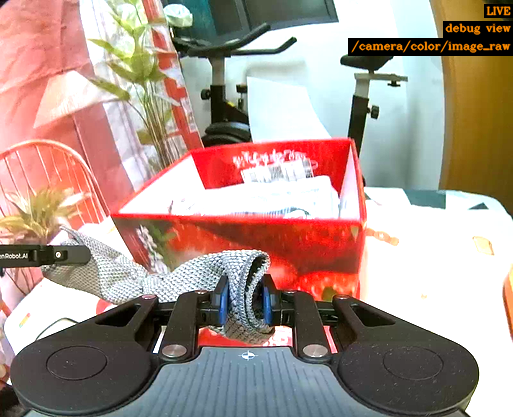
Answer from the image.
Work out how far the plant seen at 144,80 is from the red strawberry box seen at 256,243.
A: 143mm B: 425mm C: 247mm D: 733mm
D: 733mm
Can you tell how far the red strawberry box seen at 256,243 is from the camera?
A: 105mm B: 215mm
B: 215mm
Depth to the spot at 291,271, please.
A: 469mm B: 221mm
B: 221mm
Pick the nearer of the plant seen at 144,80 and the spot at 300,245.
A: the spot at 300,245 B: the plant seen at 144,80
A: the spot at 300,245
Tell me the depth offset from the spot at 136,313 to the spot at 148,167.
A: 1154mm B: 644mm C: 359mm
B: 644mm
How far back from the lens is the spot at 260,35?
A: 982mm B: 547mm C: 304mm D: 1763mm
B: 547mm
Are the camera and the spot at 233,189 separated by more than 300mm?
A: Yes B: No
A: Yes
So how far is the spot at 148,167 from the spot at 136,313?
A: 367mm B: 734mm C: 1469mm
B: 734mm
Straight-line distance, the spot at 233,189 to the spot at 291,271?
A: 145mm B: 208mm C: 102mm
B: 208mm
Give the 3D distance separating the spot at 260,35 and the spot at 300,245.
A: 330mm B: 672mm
B: 672mm
